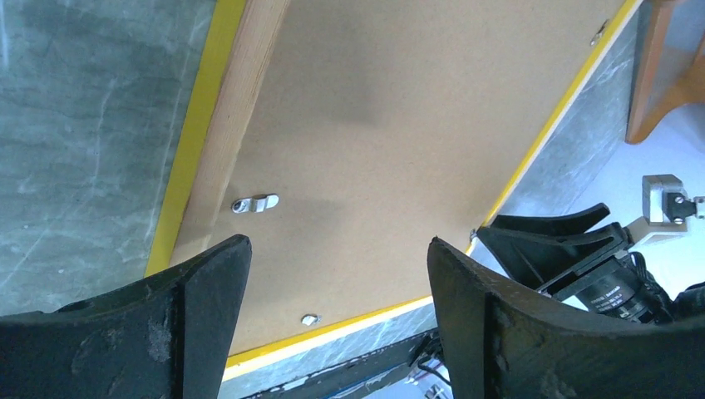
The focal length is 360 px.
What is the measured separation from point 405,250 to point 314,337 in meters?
0.111

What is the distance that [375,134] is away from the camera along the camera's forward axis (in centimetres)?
21.1

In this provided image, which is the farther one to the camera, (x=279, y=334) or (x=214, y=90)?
(x=279, y=334)

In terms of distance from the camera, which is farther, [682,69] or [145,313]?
[682,69]

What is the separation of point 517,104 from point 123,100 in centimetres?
28.6

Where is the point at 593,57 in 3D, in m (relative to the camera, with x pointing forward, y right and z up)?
(0.338, 0.230, 0.137)

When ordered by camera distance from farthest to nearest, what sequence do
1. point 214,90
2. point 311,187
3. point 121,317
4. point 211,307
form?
1. point 311,187
2. point 214,90
3. point 211,307
4. point 121,317

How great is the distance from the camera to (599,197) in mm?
771

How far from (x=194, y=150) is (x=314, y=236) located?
0.103 m

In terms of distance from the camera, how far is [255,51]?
13.7 cm

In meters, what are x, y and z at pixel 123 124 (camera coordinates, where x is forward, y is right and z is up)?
(0.126, -0.081, 0.027)

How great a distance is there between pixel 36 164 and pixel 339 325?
0.871 ft

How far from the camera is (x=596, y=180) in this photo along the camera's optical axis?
2.542ft

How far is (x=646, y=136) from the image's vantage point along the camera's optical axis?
2.289 ft

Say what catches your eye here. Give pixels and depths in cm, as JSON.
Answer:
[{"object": "backing board", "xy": [400, 125], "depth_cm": 22.0}]

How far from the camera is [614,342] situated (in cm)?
4.4

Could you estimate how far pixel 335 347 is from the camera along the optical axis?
1.205 feet

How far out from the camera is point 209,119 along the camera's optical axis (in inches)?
5.67
